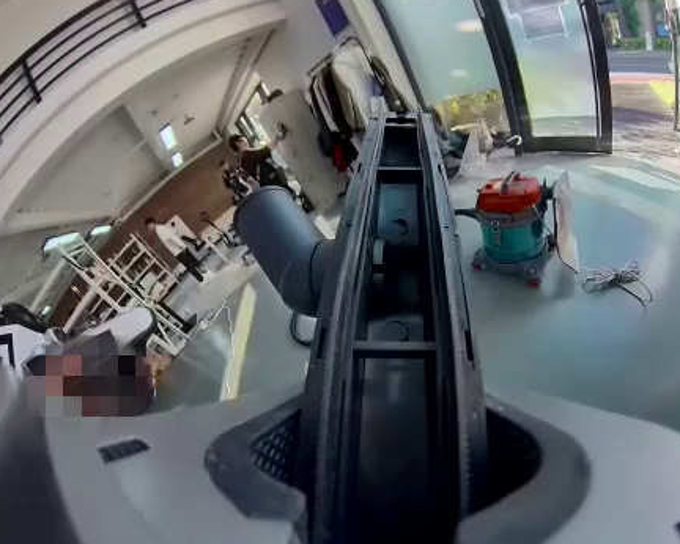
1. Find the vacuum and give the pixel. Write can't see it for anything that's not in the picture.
(512,222)
